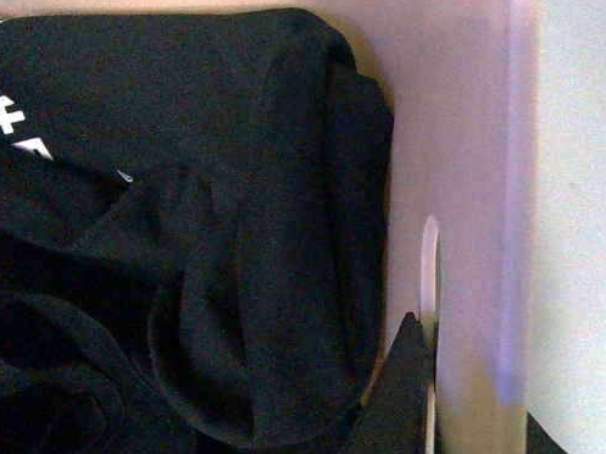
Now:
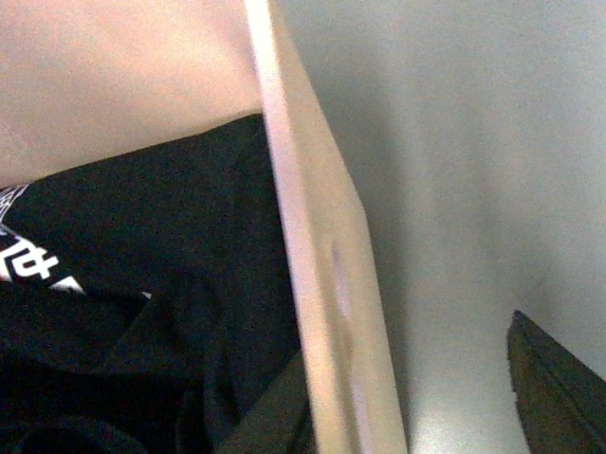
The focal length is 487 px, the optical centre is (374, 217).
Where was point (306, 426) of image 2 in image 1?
on the gripper
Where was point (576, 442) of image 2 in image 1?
on the gripper
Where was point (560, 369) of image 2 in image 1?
on the gripper
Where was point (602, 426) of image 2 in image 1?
on the gripper
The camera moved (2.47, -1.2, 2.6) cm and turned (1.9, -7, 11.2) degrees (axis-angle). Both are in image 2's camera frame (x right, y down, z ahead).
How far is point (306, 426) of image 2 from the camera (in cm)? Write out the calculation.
In image 1: it moves with the camera, so can't triangulate
Estimated depth ≈ 7.9 cm
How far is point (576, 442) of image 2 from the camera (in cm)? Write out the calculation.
In image 1: it moves with the camera, so can't triangulate
Estimated depth ≈ 7.8 cm
